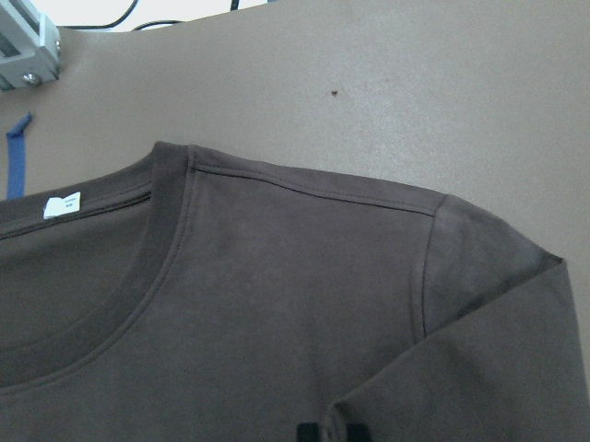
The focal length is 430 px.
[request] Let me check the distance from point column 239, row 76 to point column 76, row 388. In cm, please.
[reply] 18.5 centimetres
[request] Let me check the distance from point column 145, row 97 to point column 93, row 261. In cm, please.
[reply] 10.2 centimetres
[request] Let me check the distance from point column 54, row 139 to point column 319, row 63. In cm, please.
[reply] 16.0 centimetres
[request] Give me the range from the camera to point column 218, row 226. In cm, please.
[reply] 21.8 centimetres
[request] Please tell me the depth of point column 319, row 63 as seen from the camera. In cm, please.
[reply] 25.2 centimetres
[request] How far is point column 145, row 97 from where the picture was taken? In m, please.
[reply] 0.253 metres
